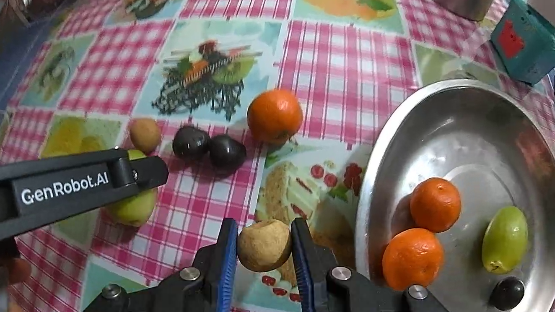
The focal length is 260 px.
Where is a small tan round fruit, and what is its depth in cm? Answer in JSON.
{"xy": [265, 245], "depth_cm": 10.3}
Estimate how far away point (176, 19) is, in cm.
24.6
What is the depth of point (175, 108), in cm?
20.5
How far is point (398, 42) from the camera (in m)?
0.20
